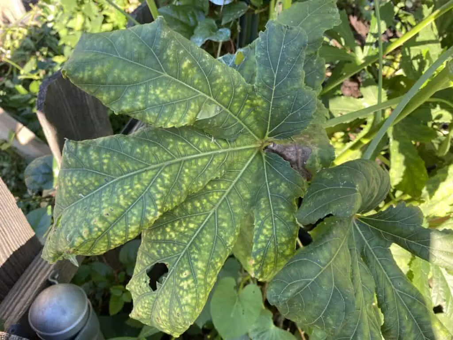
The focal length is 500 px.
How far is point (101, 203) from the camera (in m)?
0.40
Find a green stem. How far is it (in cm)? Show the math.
Location: (362, 113)
Endpoints: (324, 125), (401, 98)
Apparent size = sqrt((401 - 324)^2 + (125 - 98)^2) = 82 px
True size ≈ 8.9 cm
Distance = focal length * true size / apparent size = 500 * 8.9 / 82 = 54.3 cm
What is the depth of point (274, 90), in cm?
45.0
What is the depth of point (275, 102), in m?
0.46
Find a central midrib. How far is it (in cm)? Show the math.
Location: (161, 166)
Endpoints: (61, 210), (260, 145)
Apparent size = sqrt((260 - 61)^2 + (210 - 145)^2) = 209 px
True size ≈ 18.2 cm
Distance = focal length * true size / apparent size = 500 * 18.2 / 209 = 43.5 cm
